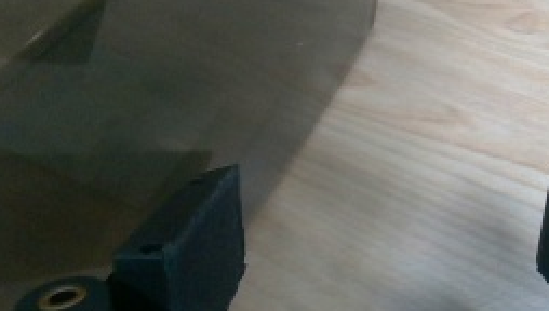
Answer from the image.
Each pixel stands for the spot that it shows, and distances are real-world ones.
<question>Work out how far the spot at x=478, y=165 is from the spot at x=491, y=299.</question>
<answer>44mm.</answer>
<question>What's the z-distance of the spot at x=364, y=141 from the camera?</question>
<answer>153mm.</answer>
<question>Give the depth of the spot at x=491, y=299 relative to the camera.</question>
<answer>116mm.</answer>
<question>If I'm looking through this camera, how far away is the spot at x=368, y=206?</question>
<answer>139mm.</answer>
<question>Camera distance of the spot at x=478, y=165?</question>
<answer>141mm.</answer>
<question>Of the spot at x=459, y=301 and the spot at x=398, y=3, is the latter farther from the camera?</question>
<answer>Yep.</answer>
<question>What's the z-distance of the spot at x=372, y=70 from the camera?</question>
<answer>172mm.</answer>
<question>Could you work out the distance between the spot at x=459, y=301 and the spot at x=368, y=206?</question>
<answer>38mm.</answer>
